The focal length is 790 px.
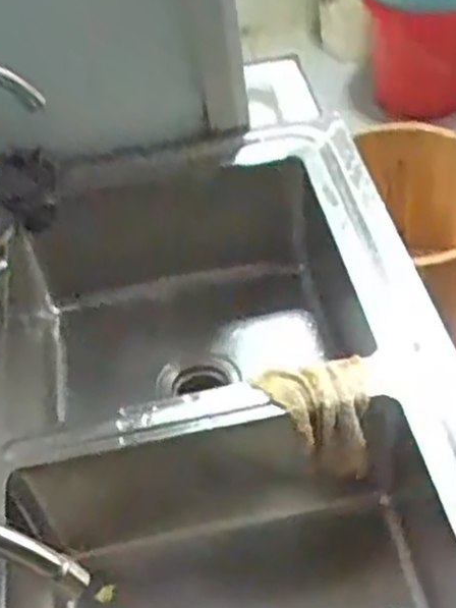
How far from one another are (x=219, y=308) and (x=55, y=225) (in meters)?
0.24

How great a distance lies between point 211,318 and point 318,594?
0.42 m

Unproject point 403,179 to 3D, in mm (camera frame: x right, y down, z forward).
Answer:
(315, -218, 1442)

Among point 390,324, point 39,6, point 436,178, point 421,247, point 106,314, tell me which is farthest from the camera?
point 421,247

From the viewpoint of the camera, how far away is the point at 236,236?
1.08 metres

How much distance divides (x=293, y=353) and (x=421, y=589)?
0.40 m

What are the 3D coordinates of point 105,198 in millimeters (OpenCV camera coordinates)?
(-156, -132, 1080)

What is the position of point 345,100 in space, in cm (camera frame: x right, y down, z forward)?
(31.6, -53.0, 218.9)

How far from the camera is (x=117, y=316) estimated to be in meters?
1.12

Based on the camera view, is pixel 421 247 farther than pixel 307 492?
Yes

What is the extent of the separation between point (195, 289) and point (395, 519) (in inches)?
17.19

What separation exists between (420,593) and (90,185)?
654 mm

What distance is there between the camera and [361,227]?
92.2 centimetres

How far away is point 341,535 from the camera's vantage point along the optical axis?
2.775ft

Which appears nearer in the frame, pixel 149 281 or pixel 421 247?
pixel 149 281

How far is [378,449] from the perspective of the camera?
84.5 cm

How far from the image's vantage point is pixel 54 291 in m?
1.11

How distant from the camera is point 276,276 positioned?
3.526ft

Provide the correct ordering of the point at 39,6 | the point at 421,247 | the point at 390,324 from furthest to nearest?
1. the point at 421,247
2. the point at 39,6
3. the point at 390,324

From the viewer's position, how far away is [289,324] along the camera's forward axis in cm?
108.4

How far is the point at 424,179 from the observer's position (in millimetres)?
1408

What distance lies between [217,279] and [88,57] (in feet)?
1.02

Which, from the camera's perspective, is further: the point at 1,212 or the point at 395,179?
the point at 395,179
